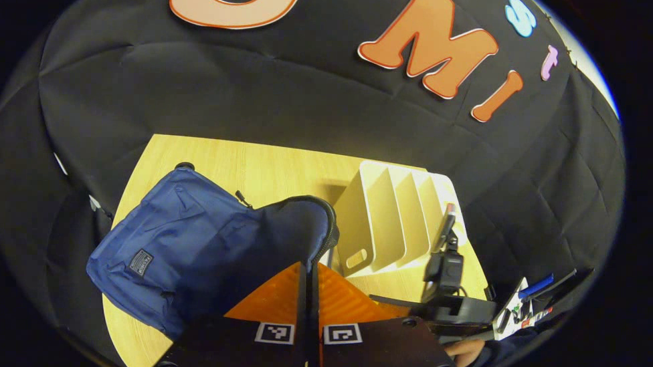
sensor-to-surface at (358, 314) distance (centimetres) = 8
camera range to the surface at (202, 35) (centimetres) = 28
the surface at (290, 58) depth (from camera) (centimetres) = 38
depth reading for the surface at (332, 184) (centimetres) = 65
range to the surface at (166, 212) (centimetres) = 29
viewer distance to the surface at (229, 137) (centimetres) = 57
